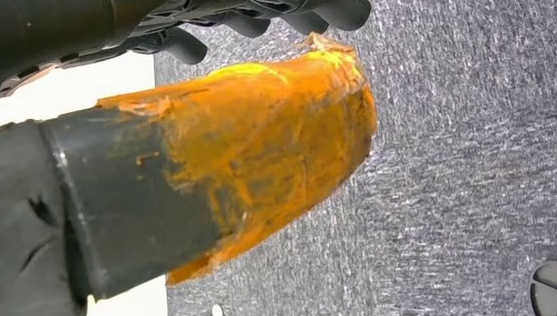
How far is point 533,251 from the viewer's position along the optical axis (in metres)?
0.50

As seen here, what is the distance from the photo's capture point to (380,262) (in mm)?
666

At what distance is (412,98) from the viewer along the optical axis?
1.997ft

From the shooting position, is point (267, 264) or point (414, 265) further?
point (267, 264)

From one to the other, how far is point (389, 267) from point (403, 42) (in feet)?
1.10

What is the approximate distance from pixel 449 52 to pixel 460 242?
25.0 cm

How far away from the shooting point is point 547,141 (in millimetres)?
482

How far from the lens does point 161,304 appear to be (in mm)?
1235

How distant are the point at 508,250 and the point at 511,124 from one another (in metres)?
0.15

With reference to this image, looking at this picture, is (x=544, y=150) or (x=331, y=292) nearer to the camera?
(x=544, y=150)

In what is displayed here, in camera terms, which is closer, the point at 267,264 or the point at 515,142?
the point at 515,142

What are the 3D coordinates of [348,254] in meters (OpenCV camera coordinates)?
(0.115, 0.161, 0.716)

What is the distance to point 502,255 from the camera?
1.725 ft

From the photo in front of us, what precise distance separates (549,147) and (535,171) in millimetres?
30

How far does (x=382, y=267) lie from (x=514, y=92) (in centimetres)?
31.6

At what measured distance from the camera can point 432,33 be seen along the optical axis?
579mm

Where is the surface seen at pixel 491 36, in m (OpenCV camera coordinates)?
(0.258, -0.148, 0.522)

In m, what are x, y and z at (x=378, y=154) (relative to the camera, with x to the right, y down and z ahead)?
(0.153, -0.006, 0.660)

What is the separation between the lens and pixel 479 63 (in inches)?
21.03

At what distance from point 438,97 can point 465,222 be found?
0.17 meters

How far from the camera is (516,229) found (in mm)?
513
